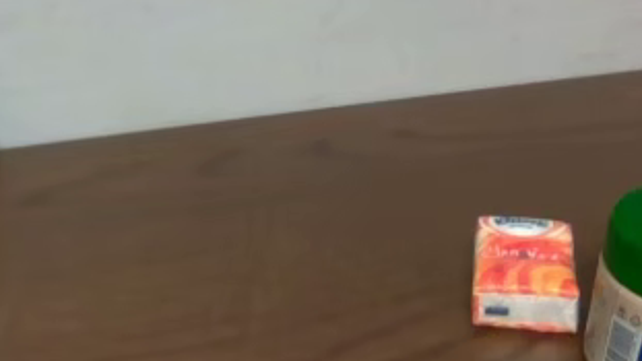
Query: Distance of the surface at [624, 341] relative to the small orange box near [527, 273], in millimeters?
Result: About 64 millimeters.
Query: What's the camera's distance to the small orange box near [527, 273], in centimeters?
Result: That's 34.8 centimeters.
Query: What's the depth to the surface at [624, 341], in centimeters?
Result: I'd say 29.5 centimeters.
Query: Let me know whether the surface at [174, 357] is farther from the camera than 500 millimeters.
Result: Nope
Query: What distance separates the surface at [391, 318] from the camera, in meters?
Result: I'd estimate 0.363 meters.
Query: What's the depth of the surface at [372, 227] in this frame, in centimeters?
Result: It's 44.2 centimeters away.
